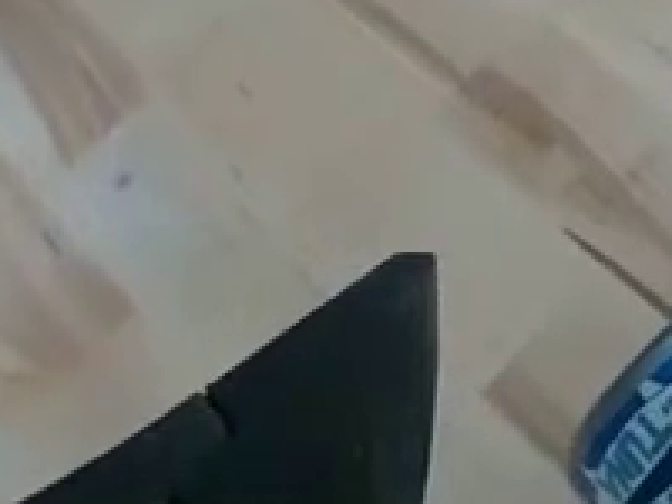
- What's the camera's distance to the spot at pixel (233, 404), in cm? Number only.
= 7.6
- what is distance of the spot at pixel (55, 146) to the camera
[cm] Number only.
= 32.1
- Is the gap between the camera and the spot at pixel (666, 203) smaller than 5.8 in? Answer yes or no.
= No
